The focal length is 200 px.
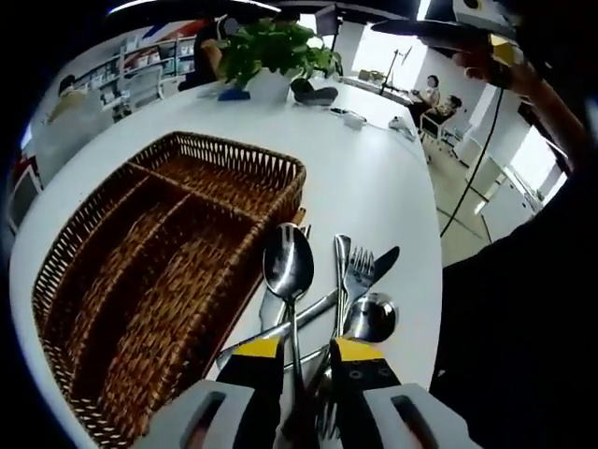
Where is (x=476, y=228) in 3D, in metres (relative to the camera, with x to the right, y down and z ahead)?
(1.895, -0.172, 1.657)

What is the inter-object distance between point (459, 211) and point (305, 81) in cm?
210.0

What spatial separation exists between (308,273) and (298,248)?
0.081 ft

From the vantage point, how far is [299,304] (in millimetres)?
172

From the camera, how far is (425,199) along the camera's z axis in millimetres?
320

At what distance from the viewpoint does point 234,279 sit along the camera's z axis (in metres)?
0.131

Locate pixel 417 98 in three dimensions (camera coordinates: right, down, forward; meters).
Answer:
(1.670, -2.274, 2.134)

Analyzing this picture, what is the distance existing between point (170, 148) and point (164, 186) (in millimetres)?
129

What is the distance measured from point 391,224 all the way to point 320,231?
105 millimetres

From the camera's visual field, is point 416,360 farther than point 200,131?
No

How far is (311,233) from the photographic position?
223mm

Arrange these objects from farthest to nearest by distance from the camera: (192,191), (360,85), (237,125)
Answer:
(360,85) → (237,125) → (192,191)

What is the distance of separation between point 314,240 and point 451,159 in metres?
4.190

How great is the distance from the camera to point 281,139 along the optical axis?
348mm

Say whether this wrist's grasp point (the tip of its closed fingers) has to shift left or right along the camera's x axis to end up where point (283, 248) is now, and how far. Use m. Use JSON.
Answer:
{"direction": "left", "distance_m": 0.022}

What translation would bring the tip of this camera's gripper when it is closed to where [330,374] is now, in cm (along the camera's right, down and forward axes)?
(1.8, 5.3, 0.8)

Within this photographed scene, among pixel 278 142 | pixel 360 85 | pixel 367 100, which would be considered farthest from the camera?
pixel 360 85

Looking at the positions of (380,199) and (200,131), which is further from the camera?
(200,131)

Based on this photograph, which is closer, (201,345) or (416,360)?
(201,345)

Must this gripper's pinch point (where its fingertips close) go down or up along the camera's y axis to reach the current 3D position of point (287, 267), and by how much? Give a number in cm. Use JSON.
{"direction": "up", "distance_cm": 3.0}

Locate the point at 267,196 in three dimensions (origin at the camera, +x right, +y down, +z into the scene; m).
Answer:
(-0.053, -0.058, 0.235)

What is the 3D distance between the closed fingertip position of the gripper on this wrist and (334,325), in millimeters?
54

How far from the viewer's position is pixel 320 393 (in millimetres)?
123

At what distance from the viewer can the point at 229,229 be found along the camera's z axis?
0.583ft

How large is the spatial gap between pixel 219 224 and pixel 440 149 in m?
4.427

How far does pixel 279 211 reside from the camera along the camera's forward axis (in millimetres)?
172

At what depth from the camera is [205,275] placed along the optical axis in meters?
0.160
